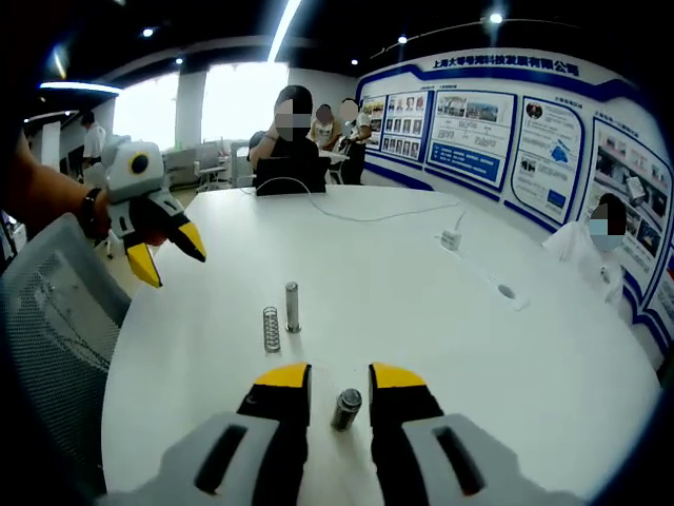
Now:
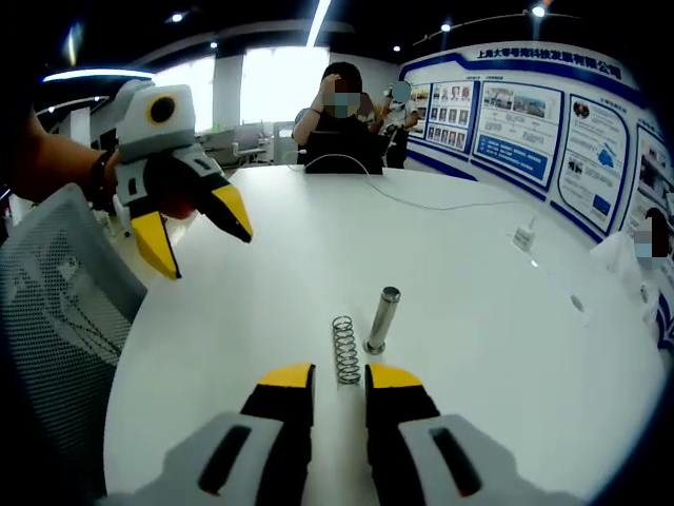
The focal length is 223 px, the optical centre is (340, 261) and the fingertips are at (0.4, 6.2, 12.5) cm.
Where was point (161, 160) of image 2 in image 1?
[140, 202]
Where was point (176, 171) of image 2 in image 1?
[152, 211]
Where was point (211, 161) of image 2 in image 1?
[176, 203]
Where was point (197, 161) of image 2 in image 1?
[166, 203]
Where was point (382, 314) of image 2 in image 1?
[290, 303]
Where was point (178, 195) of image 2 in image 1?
[155, 230]
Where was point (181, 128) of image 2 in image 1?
[153, 177]
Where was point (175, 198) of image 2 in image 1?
[153, 232]
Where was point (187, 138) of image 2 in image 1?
[158, 184]
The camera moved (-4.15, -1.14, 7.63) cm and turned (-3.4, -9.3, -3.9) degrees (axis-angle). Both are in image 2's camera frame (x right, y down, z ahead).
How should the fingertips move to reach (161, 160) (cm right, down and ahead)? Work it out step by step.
In image 1: (140, 202)
Lens distortion: too large to triangulate
Estimated depth ≈ 13.3 cm
Right of the camera ≈ -15.7 cm
Down from the camera ≈ -8.8 cm
Offset = (right, down, depth) - fingertips = (-15.7, -8.8, 13.3) - (0.4, 6.2, 12.5) = (-16.1, -15.0, 0.8) cm
Between the fingers? no
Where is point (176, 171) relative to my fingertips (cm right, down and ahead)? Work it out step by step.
In image 1: (152, 211)
Lens distortion: too large to triangulate
Estimated depth ≈ 14.1 cm
Right of the camera ≈ -14.1 cm
Down from the camera ≈ -7.7 cm
Offset = (right, down, depth) - fingertips = (-14.1, -7.7, 14.1) - (0.4, 6.2, 12.5) = (-14.5, -13.9, 1.6) cm
Between the fingers? no
